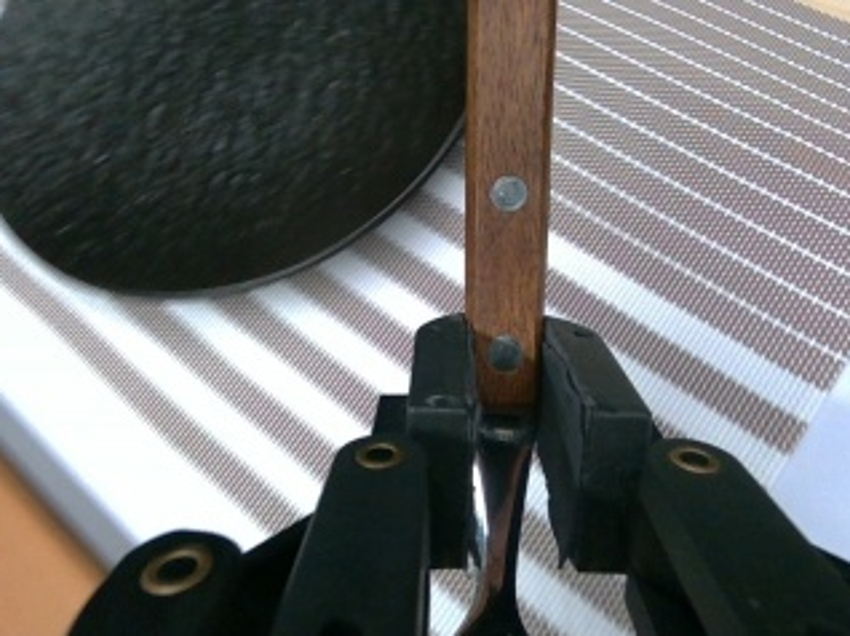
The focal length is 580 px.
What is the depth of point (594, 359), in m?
0.084
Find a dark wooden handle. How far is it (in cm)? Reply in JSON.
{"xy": [511, 44], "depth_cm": 8.1}
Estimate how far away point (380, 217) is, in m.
0.186
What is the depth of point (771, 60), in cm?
21.0
